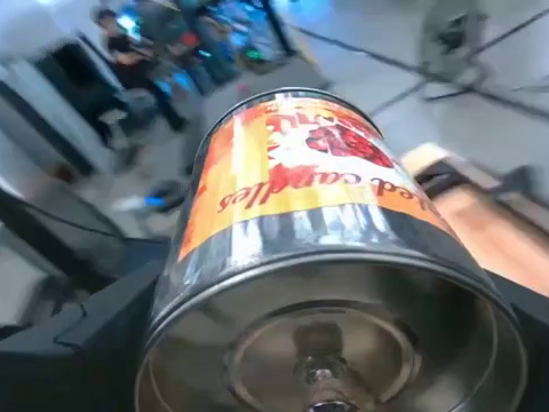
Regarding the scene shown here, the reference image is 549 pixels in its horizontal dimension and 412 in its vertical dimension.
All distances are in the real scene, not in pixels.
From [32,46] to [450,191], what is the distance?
177.82 inches

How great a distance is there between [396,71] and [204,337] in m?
3.47

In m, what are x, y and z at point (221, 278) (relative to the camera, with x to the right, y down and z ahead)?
(-0.009, 0.013, 0.064)

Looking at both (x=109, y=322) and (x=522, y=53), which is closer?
(x=109, y=322)

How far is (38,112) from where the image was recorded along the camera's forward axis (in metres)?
3.48

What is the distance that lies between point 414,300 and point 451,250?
0.041 feet

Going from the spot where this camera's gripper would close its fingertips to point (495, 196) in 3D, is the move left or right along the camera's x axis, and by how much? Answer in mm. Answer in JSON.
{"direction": "right", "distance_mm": 394}

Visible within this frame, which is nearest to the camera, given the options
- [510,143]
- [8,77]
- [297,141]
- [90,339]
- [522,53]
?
[90,339]

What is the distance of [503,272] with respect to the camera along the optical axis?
1.929 ft

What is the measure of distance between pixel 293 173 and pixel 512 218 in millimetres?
704

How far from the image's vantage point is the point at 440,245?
0.07 m

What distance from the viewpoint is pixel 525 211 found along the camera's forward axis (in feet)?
2.08

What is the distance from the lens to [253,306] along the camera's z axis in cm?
7.0

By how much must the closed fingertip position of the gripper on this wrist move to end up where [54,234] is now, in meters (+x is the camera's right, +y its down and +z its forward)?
(-0.390, 0.029, 0.522)

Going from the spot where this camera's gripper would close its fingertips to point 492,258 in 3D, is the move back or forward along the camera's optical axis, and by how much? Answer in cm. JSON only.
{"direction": "forward", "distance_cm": 50.6}

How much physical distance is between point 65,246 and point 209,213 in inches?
26.49

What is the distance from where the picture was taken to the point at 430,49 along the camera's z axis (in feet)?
8.35

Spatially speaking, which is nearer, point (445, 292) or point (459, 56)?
point (445, 292)

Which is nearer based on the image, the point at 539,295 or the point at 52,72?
the point at 539,295

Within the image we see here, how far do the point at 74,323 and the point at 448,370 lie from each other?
78mm

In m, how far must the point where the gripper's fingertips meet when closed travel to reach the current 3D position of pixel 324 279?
0.04

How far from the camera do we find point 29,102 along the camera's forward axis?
3.46 meters

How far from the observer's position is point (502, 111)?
87.49 inches

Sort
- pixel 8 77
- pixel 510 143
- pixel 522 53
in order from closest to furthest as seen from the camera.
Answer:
pixel 510 143
pixel 522 53
pixel 8 77

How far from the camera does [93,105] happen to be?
141.85 inches

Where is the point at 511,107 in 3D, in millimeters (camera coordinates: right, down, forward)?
(1422, -592, 2219)

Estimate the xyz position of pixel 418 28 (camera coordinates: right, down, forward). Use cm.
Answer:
(133.7, -165.7, 345.0)
